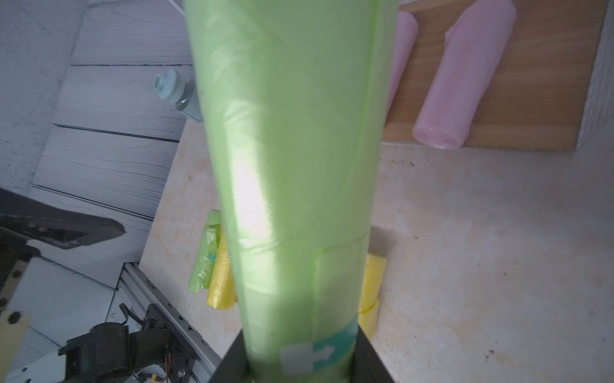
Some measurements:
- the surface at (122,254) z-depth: 598 millimetres
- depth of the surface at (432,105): 216 millimetres
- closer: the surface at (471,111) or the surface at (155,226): The surface at (471,111)
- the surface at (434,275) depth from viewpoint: 233 millimetres
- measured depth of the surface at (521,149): 207 millimetres
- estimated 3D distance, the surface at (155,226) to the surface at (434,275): 638 millimetres
